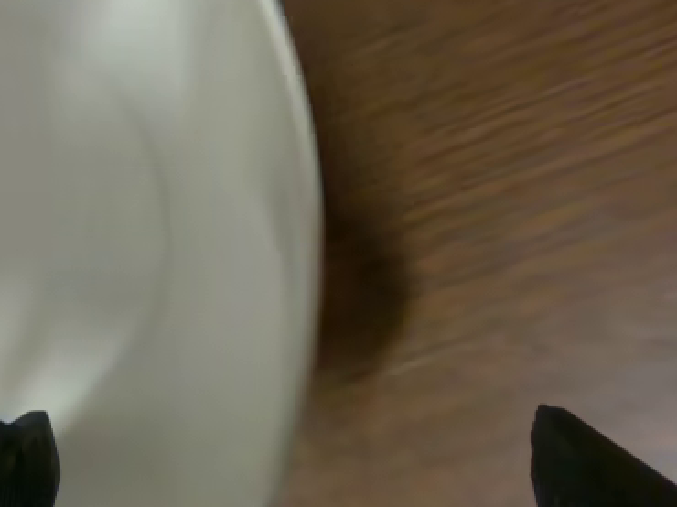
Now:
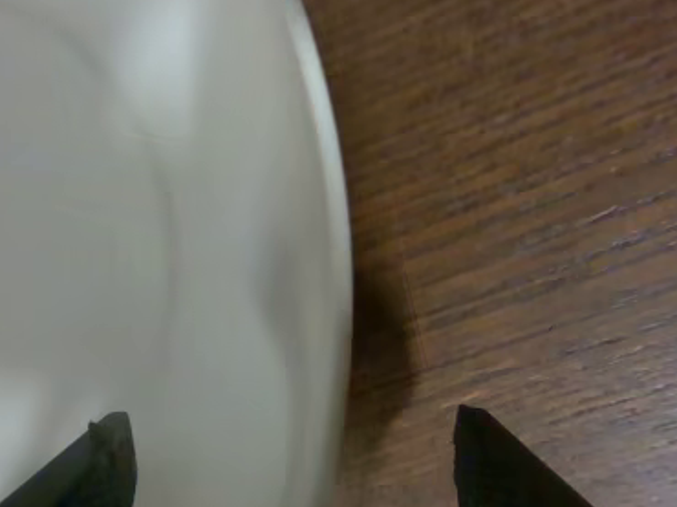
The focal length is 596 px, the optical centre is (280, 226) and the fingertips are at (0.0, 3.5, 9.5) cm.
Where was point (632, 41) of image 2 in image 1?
[554, 72]
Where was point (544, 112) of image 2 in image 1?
[485, 125]
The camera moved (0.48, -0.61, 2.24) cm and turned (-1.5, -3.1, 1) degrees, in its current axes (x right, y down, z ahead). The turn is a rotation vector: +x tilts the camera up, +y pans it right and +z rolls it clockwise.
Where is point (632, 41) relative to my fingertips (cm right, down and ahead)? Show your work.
Match in image 1: (554, 72)
Lens distortion: small
Corrected for the turn = (554, 72) rotated by (1.5, 3.1, -1) degrees = (593, 46)
Shift in x = 593 - 632 = -39 px
Pixels from centre = 593 - 280 = 313 px
Depth = (focal length * move right - pixels from centre * move ahead) / shift = (596 * 0.48 - 313 * 2.24) / (-39) = (286.08 - 701.12) / (-39) = -415.04 / (-39) = 10.6 cm
Right of the camera = (x - centre x) * depth / focal length = (632 - 280) * 10.6 / 596 = 6.3 cm
Down from the camera = (y - centre y) * depth / focal length = (41 - 226) * 10.6 / 596 = -3.3 cm
From the fingertips = (right, down, depth) - fingertips = (6.3, -3.3, 10.6) - (0.0, 3.5, 9.5) = (6.3, -6.8, 1.1) cm
If I closed now, would that point be between the fingertips? no
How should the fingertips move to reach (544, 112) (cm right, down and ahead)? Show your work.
Match in image 1: (485, 125)
Lens distortion: small
Corrected for the turn = (485, 125) rotated by (1.5, 3.1, -1) degrees = (521, 103)
Shift in x = 521 - 544 = -23 px
Pixels from centre = 521 - 280 = 241 px
Depth = (focal length * move right - pixels from centre * move ahead) / shift = (596 * 0.48 - 241 * 2.24) / (-23) = (286.08 - 539.84) / (-23) = -253.76 / (-23) = 11.0 cm
Right of the camera = (x - centre x) * depth / focal length = (544 - 280) * 11.0 / 596 = 4.9 cm
Down from the camera = (y - centre y) * depth / focal length = (112 - 226) * 11.0 / 596 = -2.1 cm
From the fingertips = (right, down, depth) - fingertips = (4.9, -2.1, 11.0) - (0.0, 3.5, 9.5) = (4.9, -5.6, 1.5) cm
If I closed now, would that point be between the fingertips? no
